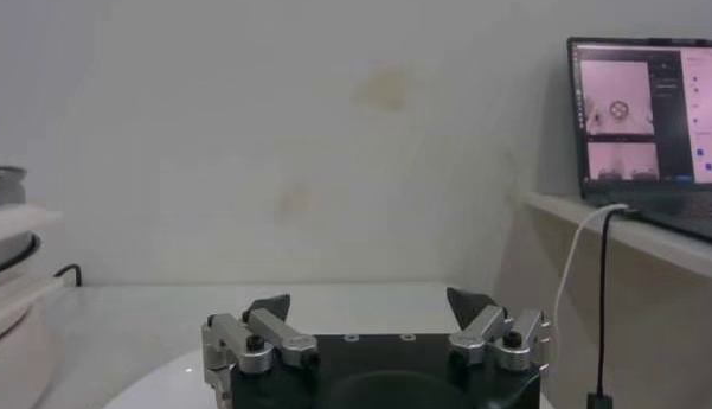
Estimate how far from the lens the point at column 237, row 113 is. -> The range from the camera to the point at column 237, row 113 is 59.9 centimetres.
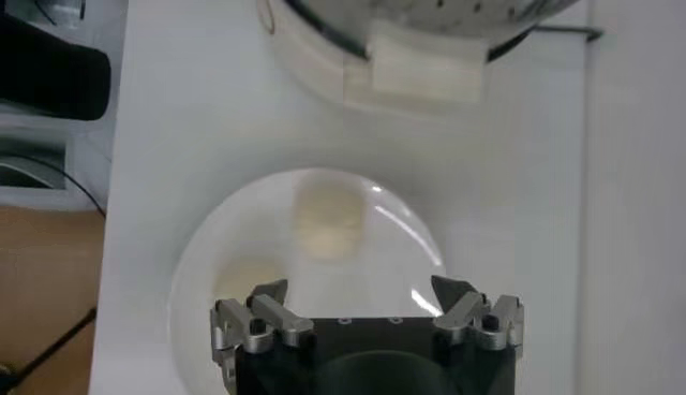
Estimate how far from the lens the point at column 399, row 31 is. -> The range from the camera to the point at column 399, row 31 is 22.6 centimetres.
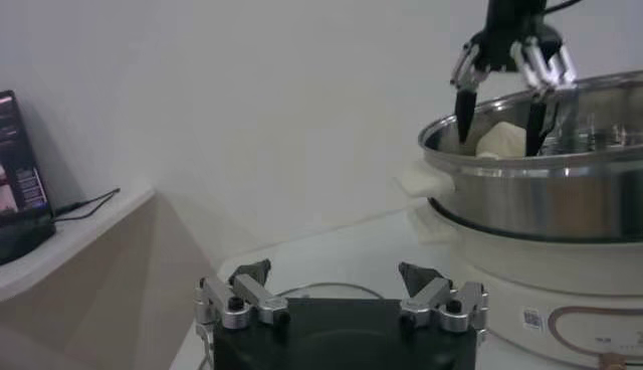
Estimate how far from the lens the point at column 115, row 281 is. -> The range from the camera to the point at column 115, row 281 is 77.6 centimetres.
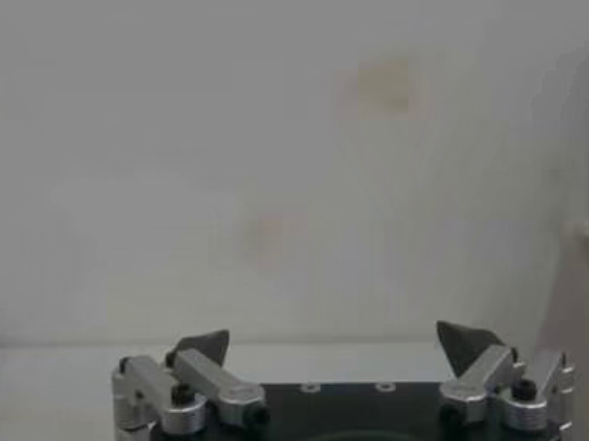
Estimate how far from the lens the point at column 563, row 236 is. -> The range from the camera to the point at column 563, row 236 is 64.1 centimetres.
